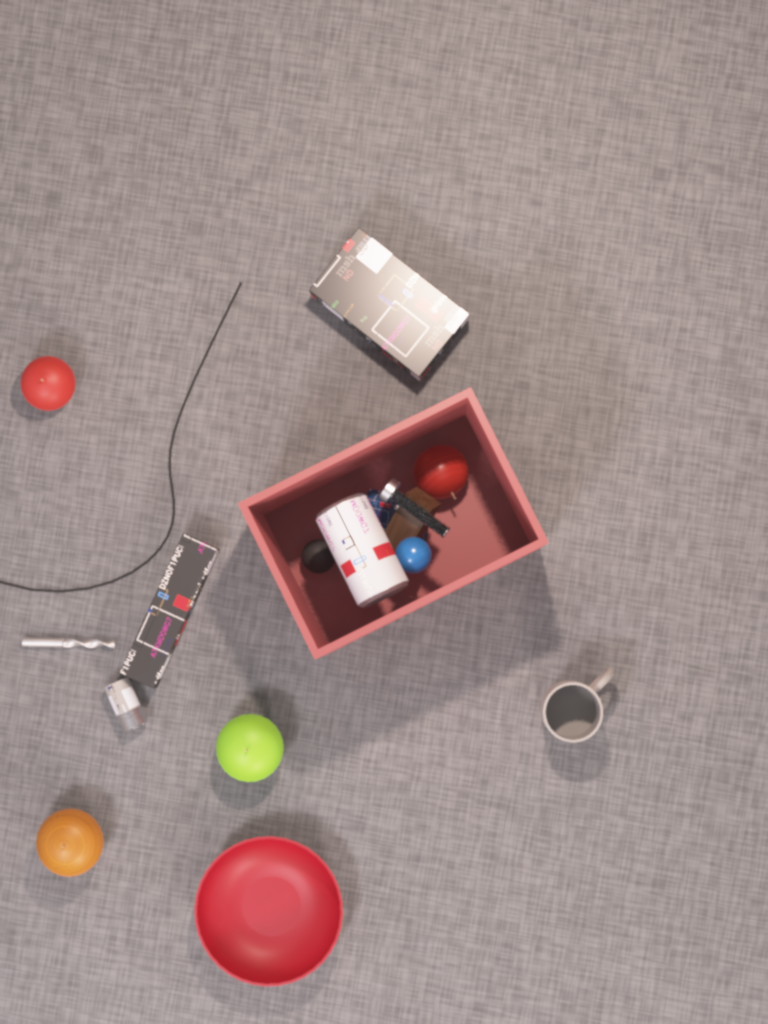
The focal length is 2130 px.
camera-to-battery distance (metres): 2.64
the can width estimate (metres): 0.06
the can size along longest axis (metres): 0.12
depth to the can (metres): 2.48
